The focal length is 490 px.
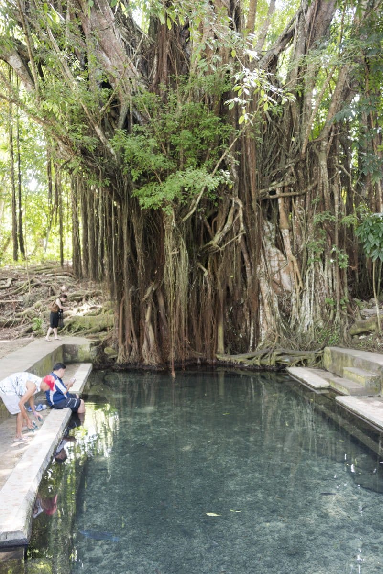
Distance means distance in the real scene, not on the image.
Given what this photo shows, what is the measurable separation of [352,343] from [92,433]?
447 cm

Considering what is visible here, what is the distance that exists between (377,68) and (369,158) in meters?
1.30

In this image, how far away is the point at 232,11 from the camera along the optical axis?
7.92 metres

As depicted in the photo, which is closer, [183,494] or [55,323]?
[183,494]

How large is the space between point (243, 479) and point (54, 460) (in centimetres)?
152

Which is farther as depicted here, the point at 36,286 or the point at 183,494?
the point at 36,286

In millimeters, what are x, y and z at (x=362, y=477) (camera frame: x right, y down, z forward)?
(1275, 1415, 3652)

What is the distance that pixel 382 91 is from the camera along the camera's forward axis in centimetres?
742

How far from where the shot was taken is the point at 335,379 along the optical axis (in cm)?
647

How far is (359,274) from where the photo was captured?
9219 millimetres

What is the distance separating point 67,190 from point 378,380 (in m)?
6.77

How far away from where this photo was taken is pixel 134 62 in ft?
26.9

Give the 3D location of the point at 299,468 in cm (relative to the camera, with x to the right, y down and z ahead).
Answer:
(85, 144, 388)

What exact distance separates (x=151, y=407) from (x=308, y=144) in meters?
5.26

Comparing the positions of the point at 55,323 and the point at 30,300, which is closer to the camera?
the point at 55,323

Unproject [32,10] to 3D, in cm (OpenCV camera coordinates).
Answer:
(-188, -327, 580)

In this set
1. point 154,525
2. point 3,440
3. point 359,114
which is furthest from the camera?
point 359,114

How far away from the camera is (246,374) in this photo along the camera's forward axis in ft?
25.7

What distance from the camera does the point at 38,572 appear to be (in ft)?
7.94

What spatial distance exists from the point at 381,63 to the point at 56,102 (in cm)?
457

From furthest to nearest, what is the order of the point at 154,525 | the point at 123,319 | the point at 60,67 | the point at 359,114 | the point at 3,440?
the point at 123,319 → the point at 359,114 → the point at 60,67 → the point at 3,440 → the point at 154,525

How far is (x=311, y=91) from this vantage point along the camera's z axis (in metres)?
8.04

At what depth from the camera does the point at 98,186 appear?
7.42 m
